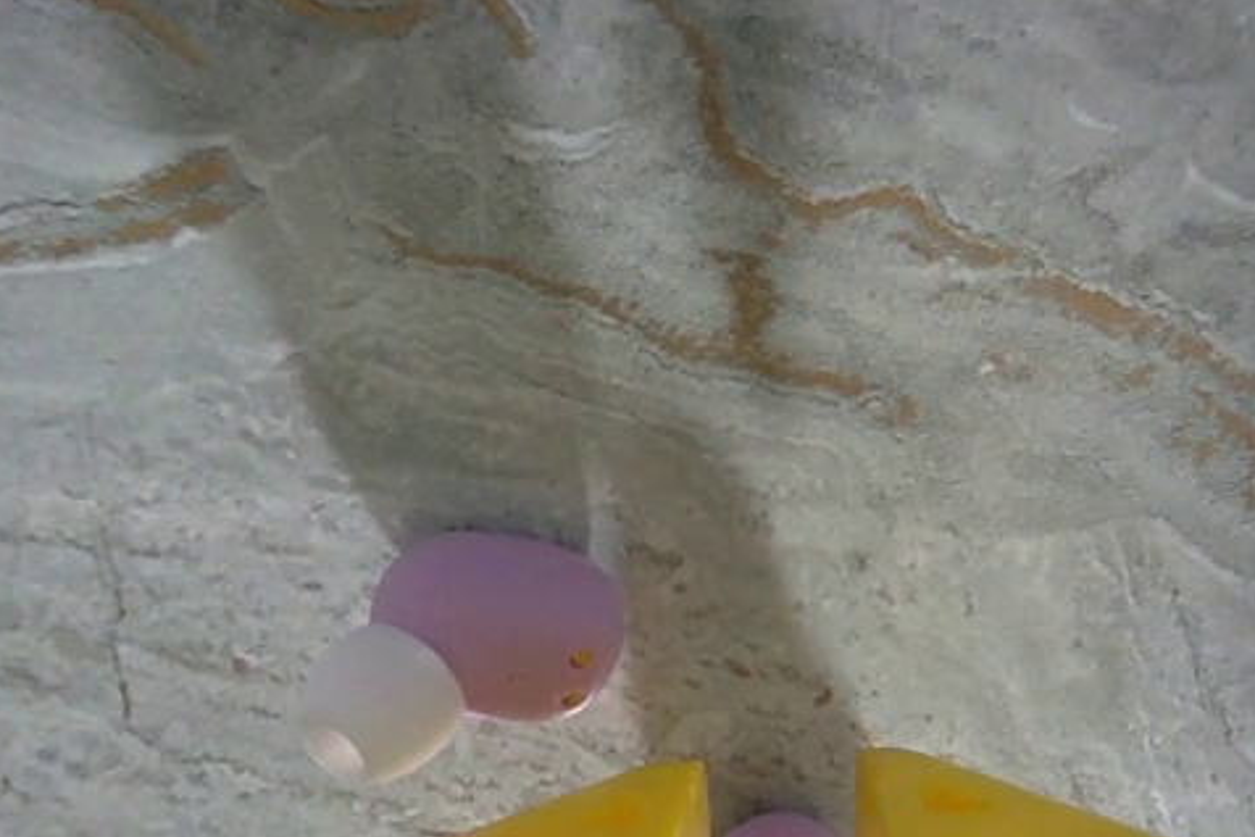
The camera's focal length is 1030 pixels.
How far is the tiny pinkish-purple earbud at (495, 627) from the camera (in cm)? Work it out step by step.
True size ≈ 2.6 cm
Edge pixels: (305, 696), (614, 584)
Size in the image = √((614 − 305)² + (696 − 584)²) = 329 px
Depth = focal length × true size ÷ size in the image = 1030 × 2.6 ÷ 329 = 8.1 cm
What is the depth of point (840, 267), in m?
0.09
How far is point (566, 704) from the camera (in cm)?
8.6
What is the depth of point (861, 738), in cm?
10.6
